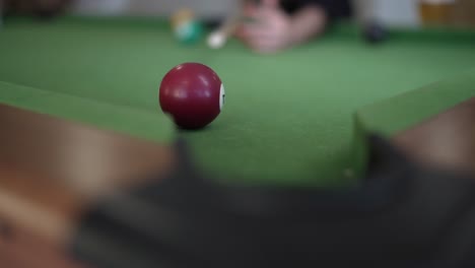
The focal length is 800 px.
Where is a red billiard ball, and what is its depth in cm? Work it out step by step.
Pixel: (192, 95)
Edges: (174, 67), (209, 123)
Apparent span = √((209 − 174)² + (123 − 67)²) = 66 px
Actual span ≈ 5.7 cm
Depth = focal length × actual span / apparent span = 800 × 5.7 / 66 = 69.1 cm
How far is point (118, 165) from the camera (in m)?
0.52
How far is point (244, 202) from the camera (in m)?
0.48
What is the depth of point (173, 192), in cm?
48.3
